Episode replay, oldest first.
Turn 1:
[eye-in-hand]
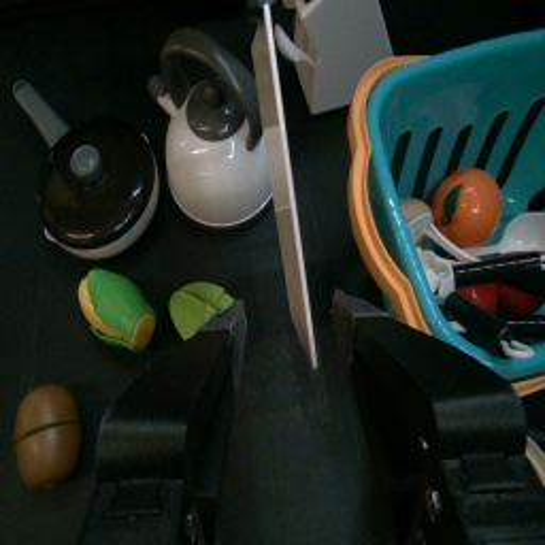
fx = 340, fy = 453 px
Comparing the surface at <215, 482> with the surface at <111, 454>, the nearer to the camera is the surface at <111, 454>.
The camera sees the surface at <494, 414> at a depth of 7.2 cm.
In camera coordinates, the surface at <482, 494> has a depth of 6.6 cm.
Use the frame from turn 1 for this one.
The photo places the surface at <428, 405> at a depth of 7.3 cm.
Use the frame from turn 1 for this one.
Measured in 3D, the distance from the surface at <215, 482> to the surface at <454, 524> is 6.6 cm.
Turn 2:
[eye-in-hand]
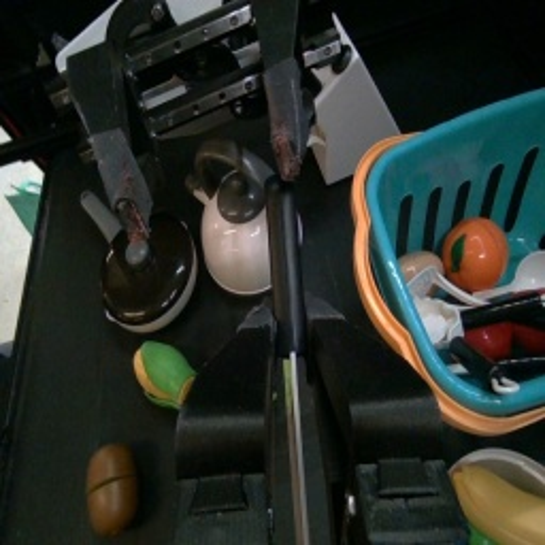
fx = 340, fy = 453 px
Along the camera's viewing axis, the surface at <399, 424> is 7.1 cm out.
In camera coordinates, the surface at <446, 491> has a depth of 6.8 cm.
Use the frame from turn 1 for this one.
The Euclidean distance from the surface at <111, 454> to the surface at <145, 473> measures 0.8 cm.
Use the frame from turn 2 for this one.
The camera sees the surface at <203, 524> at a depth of 6.6 cm.
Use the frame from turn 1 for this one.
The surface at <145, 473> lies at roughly 7.0 cm from the camera.
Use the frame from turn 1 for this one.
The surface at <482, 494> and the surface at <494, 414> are 1.3 cm apart.
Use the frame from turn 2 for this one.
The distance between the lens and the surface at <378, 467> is 7.1 cm.
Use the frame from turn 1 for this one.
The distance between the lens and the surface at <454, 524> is 6.6 cm.
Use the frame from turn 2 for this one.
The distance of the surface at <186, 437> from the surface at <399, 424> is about 4.6 cm.
